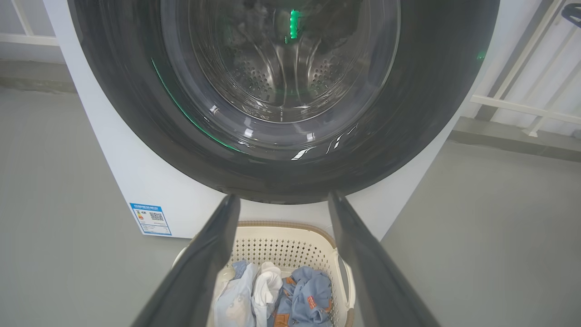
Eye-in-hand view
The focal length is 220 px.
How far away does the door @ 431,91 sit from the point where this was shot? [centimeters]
26.6 cm
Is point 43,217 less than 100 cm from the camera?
Yep
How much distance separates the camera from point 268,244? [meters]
0.471 m
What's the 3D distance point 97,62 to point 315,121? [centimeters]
29.6 cm
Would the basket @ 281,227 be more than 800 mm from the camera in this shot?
Nope
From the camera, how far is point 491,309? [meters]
0.483 m
